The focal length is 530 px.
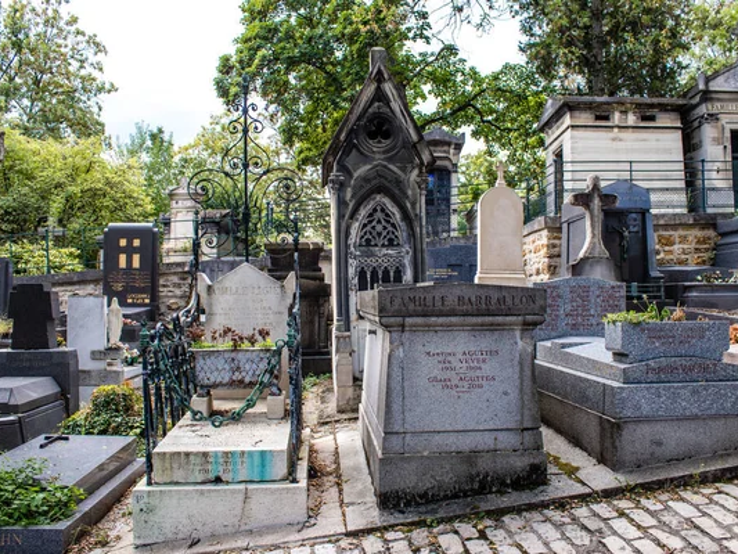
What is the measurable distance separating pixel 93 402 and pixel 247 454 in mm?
3744

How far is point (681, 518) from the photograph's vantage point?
3.19 metres

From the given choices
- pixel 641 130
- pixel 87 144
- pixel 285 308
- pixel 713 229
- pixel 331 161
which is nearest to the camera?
pixel 285 308

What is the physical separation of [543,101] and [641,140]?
11.9 ft

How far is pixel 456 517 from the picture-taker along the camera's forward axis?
3.43 m

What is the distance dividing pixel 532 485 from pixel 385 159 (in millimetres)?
5186

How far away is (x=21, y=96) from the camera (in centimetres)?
2615

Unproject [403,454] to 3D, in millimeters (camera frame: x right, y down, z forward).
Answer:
(239, 1227, 3663)

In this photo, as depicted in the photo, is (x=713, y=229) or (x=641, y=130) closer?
(x=713, y=229)

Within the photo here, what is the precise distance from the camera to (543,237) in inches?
526

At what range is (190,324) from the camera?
5.85 meters

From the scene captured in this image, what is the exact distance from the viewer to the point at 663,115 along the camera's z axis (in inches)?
681

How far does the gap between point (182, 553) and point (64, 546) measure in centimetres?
84

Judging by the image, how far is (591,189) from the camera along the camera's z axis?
1009 cm

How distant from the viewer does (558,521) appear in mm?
3301

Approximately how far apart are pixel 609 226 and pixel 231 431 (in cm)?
929

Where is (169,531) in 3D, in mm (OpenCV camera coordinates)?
(-1324, 1687, 3554)

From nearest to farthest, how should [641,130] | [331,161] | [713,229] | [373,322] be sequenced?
[373,322] → [331,161] → [713,229] → [641,130]

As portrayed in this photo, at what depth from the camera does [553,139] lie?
60.7 ft

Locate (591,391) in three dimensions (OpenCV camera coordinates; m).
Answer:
(1.76, 0.90, 4.17)

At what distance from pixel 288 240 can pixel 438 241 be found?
4.58 m

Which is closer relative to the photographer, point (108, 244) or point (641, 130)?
point (108, 244)
